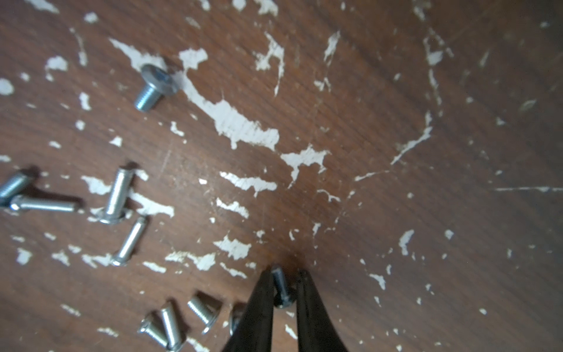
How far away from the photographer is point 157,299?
0.332 feet

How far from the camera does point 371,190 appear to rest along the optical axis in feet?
0.275

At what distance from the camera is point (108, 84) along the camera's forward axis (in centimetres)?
7.5

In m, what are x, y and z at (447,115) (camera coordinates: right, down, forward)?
(0.063, -0.020, 0.075)

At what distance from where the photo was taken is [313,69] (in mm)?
72

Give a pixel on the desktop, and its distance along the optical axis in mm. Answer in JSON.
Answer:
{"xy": [396, 91], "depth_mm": 74}

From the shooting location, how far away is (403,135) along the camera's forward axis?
0.255 feet

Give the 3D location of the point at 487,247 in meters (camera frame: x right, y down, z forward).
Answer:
(0.093, 0.032, 0.090)

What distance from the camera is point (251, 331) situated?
63mm

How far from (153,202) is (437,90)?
12.2cm

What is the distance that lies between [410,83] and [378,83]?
0.45 inches

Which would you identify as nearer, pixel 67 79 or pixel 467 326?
pixel 67 79

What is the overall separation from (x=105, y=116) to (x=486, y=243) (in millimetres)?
171

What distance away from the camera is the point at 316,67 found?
0.237 feet

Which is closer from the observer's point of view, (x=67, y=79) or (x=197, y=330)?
(x=67, y=79)

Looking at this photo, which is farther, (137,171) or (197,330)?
(197,330)

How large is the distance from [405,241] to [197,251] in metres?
0.097

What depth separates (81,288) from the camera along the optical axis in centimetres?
10.0
